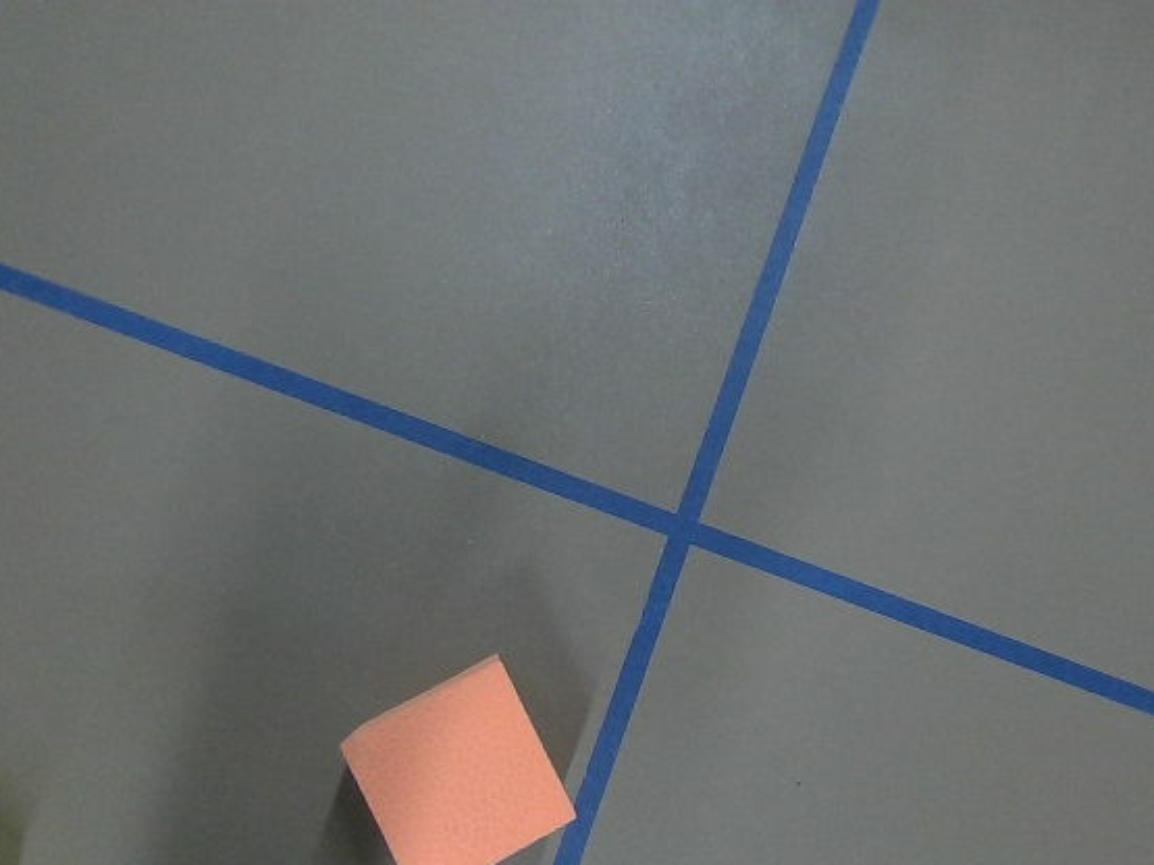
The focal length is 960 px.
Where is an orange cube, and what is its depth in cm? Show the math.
Position in the image: (462, 789)
Edge pixels: (416, 696), (498, 860)
Span in the image = sqrt((498 - 416)^2 + (860 - 696)^2) = 183 px
Real span ≈ 6.2 cm
Depth = focal length * real span / span in the image = 960 * 6.2 / 183 = 32.5 cm
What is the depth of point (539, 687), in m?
0.393
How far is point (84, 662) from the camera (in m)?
0.373
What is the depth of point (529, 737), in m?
0.331
